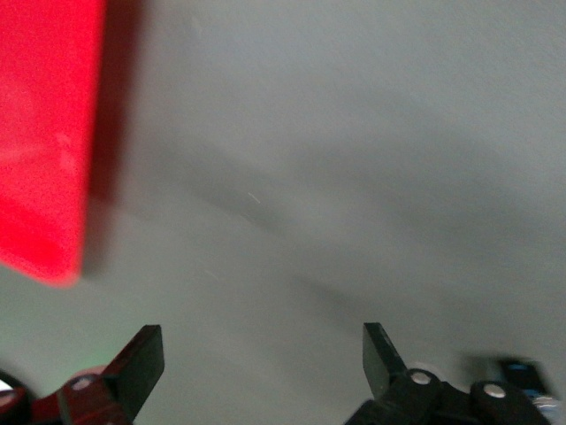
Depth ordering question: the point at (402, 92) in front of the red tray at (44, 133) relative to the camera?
yes
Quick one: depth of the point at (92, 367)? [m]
0.398 m
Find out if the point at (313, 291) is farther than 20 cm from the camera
yes
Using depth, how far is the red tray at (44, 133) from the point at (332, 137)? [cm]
22.8 cm
